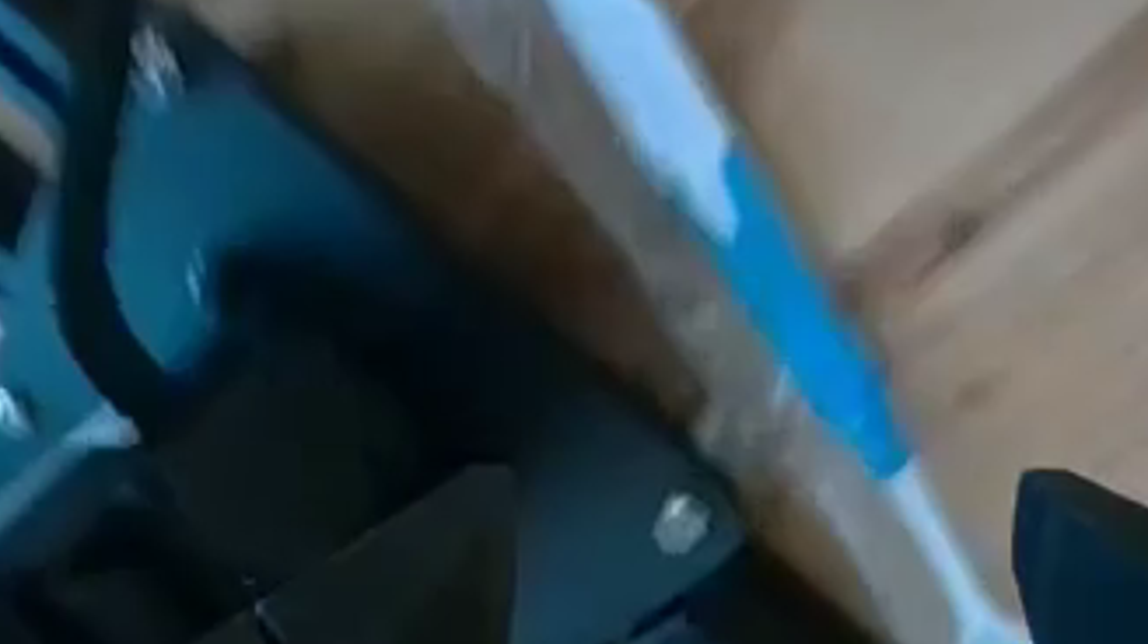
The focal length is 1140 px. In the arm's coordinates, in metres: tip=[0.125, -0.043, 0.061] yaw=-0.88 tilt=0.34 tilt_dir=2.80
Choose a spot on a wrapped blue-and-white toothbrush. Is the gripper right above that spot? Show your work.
Wrapped blue-and-white toothbrush: at (719, 215)
Going straight down, the gripper lands at: (859, 248)
Error right in the picture ≈ -0.020 m
Error up in the picture ≈ 0.004 m
Picture right, in the arm's axes = (cos(yaw), sin(yaw)) = (cos(-0.88), sin(-0.88)) = (0.637, -0.771)
Picture up, in the arm's axes = (-sin(yaw), cos(yaw)) = (0.771, 0.637)
Move = error right × picture right + error up × picture up = -0.020 × (0.637, -0.771) + 0.004 × (0.771, 0.637) = (-0.010, 0.018) m
Target = tip + move = (0.125, -0.043) + (-0.010, 0.018) = (0.115, -0.025) m
Distance to move = √((-0.010)² + 0.018²) = 0.021 m
Lined up (within 0.02 m)? 0.021 ≥ 0.02, so no
